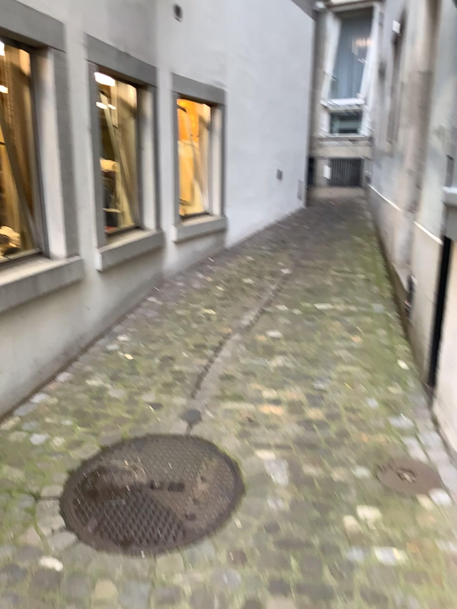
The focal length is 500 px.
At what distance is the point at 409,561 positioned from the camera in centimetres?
170

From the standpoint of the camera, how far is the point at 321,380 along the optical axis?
116 inches

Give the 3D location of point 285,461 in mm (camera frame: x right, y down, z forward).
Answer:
(260, 734, 2250)

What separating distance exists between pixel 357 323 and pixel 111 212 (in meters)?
2.00

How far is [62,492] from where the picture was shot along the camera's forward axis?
2.08m

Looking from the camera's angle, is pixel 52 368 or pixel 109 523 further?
pixel 52 368

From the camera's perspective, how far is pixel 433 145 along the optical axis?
3.15m

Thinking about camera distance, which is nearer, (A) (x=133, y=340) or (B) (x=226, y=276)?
(A) (x=133, y=340)

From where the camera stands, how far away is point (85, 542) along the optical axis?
1.82 metres

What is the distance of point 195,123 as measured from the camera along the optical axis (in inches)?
190

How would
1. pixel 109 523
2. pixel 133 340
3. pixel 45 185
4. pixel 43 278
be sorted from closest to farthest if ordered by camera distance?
pixel 109 523 → pixel 43 278 → pixel 45 185 → pixel 133 340

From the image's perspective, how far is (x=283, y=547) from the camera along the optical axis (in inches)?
69.8

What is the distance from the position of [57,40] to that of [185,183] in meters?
2.15

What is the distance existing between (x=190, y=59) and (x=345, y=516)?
13.2 ft

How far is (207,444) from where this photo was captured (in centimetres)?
239

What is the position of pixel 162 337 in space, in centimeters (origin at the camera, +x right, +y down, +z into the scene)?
(-46, 28, 355)

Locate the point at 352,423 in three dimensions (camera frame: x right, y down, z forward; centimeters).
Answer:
(63, 63, 253)

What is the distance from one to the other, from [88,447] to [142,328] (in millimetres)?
1402

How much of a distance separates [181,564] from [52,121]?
7.71 feet

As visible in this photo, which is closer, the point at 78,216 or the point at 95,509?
the point at 95,509

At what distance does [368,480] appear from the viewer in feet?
6.98

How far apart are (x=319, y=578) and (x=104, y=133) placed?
2.89 meters

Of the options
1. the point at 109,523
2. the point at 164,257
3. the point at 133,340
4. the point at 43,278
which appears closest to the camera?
the point at 109,523
